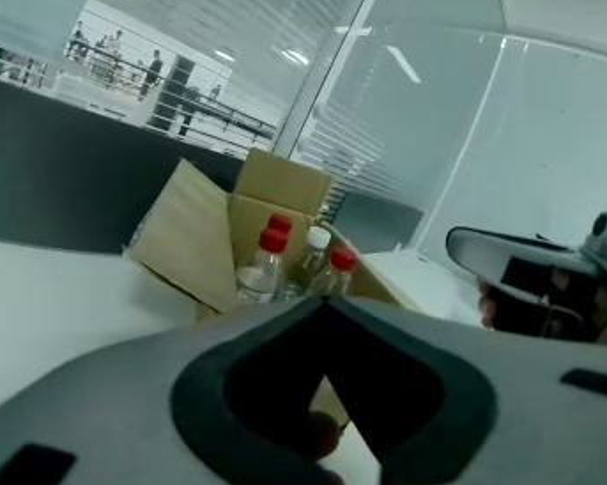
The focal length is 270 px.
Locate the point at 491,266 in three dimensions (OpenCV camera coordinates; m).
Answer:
(0.122, 0.022, 0.159)

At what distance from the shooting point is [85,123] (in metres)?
0.308

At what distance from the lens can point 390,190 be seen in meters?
1.061

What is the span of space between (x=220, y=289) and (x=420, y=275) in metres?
1.205

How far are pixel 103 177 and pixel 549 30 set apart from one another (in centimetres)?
226.0

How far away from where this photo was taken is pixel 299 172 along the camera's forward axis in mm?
465

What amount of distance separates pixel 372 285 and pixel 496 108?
5.444ft

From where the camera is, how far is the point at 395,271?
1134mm

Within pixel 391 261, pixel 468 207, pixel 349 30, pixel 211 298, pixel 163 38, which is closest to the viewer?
pixel 211 298

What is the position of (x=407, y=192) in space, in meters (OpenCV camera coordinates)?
(0.489, -0.221, 1.182)

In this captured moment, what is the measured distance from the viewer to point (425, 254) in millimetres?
1634

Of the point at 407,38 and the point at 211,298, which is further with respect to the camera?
the point at 407,38

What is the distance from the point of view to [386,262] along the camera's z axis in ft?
3.883

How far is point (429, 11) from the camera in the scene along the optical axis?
638 mm

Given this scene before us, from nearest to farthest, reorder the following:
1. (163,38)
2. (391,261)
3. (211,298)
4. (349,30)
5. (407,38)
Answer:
(211,298), (163,38), (349,30), (407,38), (391,261)

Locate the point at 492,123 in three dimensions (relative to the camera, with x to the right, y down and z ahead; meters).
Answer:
(1.185, -0.675, 1.307)

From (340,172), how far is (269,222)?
1.609 feet

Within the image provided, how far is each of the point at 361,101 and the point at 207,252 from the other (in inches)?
25.80

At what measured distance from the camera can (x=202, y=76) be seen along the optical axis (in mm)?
420

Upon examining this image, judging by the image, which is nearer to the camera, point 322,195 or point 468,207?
point 322,195

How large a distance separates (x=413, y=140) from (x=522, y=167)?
853 millimetres

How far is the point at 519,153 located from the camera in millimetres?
1229

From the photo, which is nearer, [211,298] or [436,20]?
[211,298]
